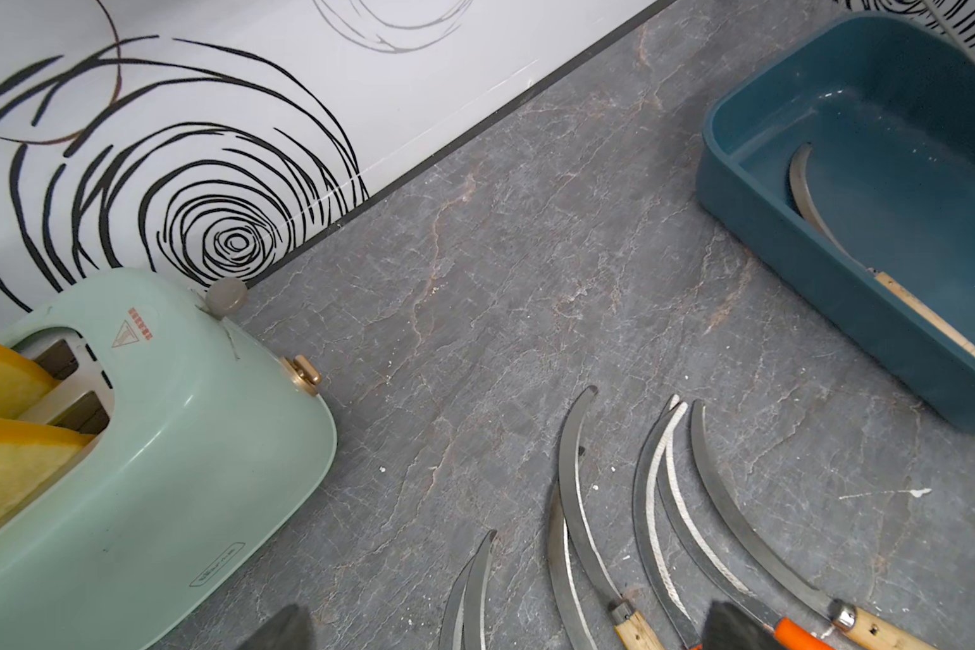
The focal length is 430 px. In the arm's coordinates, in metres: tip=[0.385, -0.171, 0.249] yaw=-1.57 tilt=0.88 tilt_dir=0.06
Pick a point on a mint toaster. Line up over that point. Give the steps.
Mint toaster: pixel (132, 488)
Spot straight below the gripper: (530, 587)
Error right in the picture ≈ -0.195 m
Error up in the picture ≈ 0.047 m
Picture right, in the arm's axes = (cos(yaw), sin(yaw)) = (cos(-1.57), sin(-1.57)) = (0.001, -1.000)
Picture up, in the arm's axes = (-sin(yaw), cos(yaw)) = (1.000, 0.001)
Move = error right × picture right + error up × picture up = -0.195 × (0.001, -1.000) + 0.047 × (1.000, 0.001) = (0.047, 0.195) m
Target = tip + move = (0.385, -0.171) + (0.047, 0.195) = (0.432, 0.024) m
Length of the move = √(0.047² + 0.195²) = 0.201 m
Lined up before the move (within 0.02 m)? 0.201 ≥ 0.02, so no
